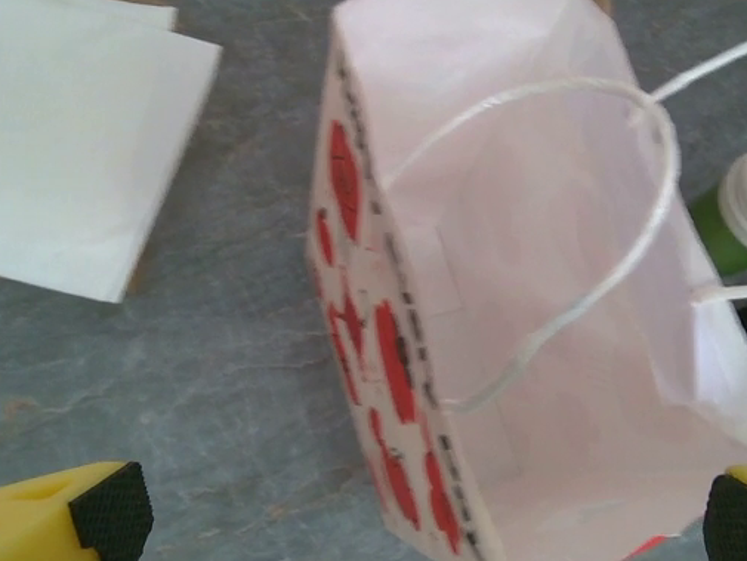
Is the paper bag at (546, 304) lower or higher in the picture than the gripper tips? Higher
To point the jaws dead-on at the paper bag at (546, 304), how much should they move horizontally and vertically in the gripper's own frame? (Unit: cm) Right by 7.0cm, then down by 9.3cm
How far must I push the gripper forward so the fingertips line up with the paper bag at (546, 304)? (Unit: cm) 23.4cm
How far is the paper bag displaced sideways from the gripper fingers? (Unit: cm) Right by 7.0cm
